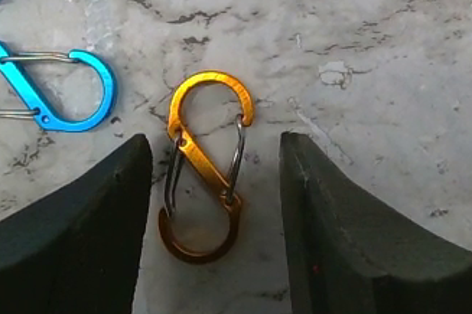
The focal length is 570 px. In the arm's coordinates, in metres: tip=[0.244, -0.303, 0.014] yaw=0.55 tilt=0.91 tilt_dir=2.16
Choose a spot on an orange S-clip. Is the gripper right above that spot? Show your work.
Orange S-clip: at (220, 185)
Where the gripper would land: (217, 145)
Offset right in the picture: about 0.001 m
Offset up in the picture: about -0.010 m
Picture right, in the arm's axes = (cos(yaw), sin(yaw)) = (cos(0.55), sin(0.55)) = (0.853, 0.523)
Picture up, in the arm's axes = (-sin(yaw), cos(yaw)) = (-0.523, 0.853)
Move = offset right * picture right + offset up * picture up = 0.001 * (0.853, 0.523) + (-0.010) * (-0.523, 0.853) = (0.006, -0.008) m
New position = tip + move = (0.244, -0.303) + (0.006, -0.008) = (0.250, -0.311) m
Distance to move = sqrt(0.006^2 + (-0.008)^2) = 0.010 m
Lined up (within 0.02 m)? 0.010 < 0.02, so yes
